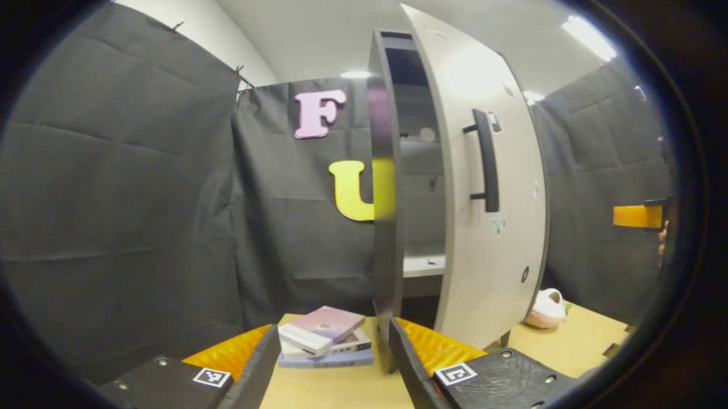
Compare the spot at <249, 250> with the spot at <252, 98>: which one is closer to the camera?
the spot at <249, 250>
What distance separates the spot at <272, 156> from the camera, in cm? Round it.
103 cm
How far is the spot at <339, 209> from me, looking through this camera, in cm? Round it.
101 cm
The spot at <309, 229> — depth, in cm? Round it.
96 cm
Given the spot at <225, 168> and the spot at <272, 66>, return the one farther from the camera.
the spot at <272, 66>
